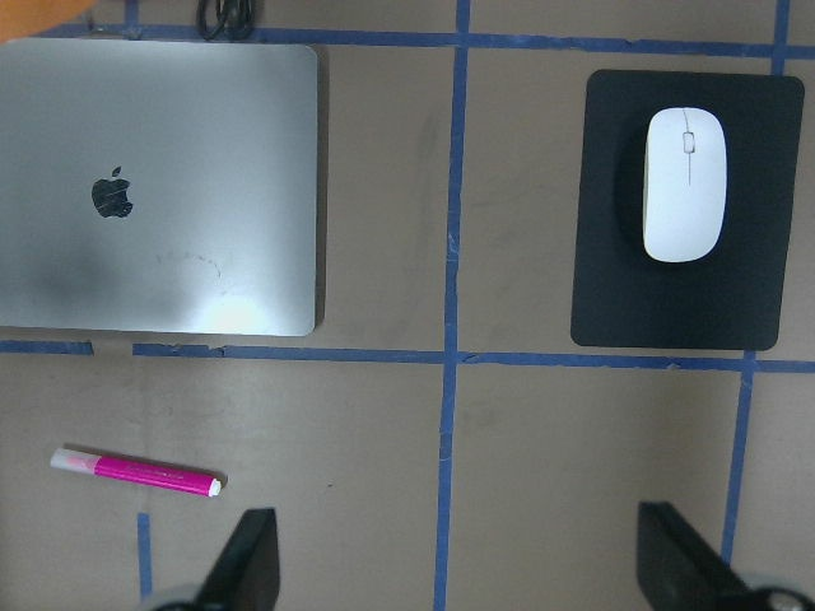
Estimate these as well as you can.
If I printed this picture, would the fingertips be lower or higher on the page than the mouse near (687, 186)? lower
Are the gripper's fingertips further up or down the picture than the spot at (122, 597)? up
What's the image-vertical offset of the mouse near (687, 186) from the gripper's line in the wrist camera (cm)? up by 11.6
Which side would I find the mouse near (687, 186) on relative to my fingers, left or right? right
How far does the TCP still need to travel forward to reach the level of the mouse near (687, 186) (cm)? 27.5
